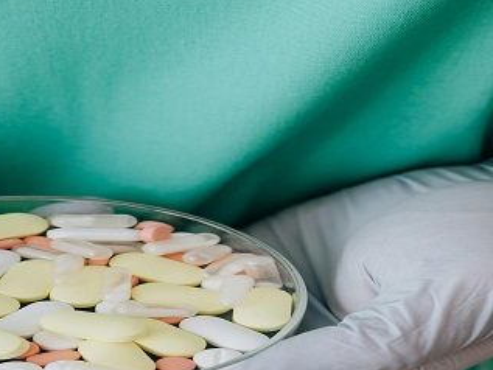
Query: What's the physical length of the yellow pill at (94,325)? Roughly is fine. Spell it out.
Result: two centimetres
